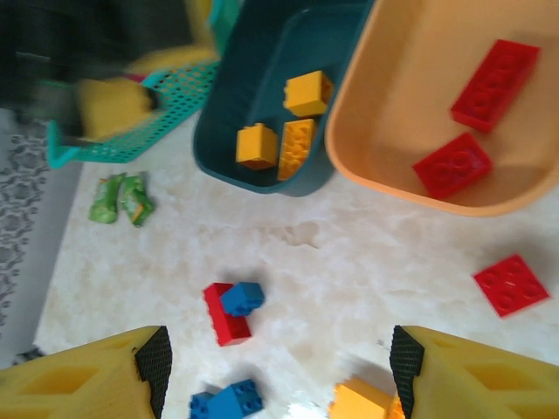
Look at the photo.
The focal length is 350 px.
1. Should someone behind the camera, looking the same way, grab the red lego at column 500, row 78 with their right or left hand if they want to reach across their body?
left
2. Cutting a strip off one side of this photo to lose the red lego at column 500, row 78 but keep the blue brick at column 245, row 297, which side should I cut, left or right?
right
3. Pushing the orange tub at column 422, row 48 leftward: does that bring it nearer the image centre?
yes
